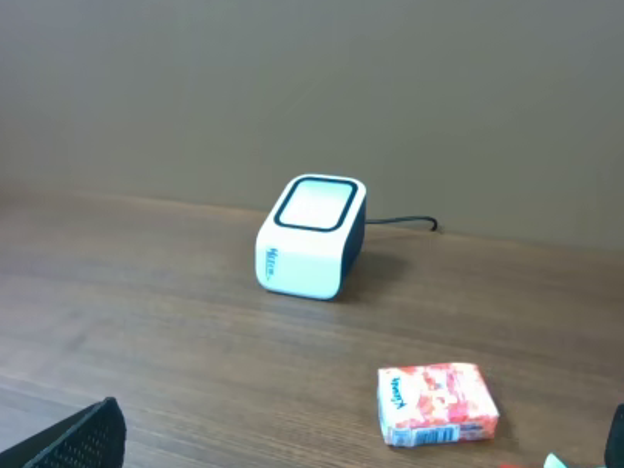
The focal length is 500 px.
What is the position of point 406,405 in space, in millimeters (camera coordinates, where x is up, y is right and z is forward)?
(-113, 63, 322)

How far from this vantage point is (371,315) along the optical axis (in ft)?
1.521

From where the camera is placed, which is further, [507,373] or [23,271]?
[23,271]

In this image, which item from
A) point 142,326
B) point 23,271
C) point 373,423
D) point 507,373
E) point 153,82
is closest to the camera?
point 373,423

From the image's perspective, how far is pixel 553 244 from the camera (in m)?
0.580

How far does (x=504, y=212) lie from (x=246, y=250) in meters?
0.314

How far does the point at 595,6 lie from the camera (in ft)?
1.554

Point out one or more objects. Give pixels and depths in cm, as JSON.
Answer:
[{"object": "pink-red tissue packet", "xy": [439, 403], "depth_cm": 32.0}, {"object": "scanner", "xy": [312, 237], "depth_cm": 48.4}]

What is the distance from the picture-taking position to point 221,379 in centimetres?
39.4

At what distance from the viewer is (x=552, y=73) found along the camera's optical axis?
0.513 m

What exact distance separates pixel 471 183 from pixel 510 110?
96 millimetres

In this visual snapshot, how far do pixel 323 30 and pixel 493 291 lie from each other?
35.3 cm

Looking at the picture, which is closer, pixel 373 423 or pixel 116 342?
pixel 373 423

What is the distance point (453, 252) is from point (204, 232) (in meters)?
0.311

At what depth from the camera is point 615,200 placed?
0.539 metres

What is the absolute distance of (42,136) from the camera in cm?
81.0

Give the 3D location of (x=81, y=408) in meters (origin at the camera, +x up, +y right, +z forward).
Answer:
(-0.126, -0.164, 0.374)

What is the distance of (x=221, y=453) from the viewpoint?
327 mm
